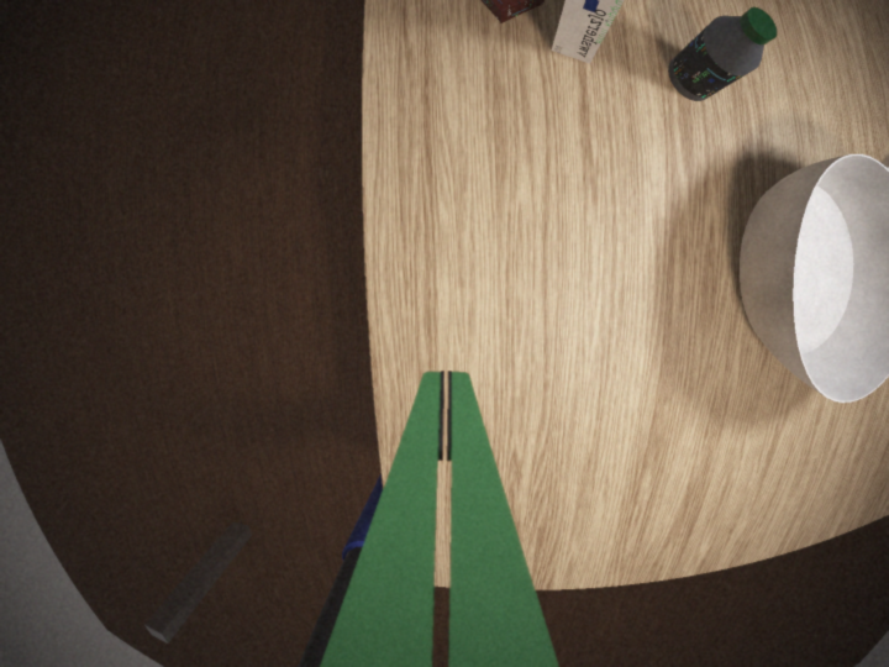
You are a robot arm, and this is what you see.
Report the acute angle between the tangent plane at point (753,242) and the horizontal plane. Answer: 78°
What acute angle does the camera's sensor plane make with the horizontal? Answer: 16°
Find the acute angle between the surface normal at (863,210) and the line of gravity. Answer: 79°
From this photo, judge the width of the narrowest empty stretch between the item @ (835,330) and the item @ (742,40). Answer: 10.5 cm
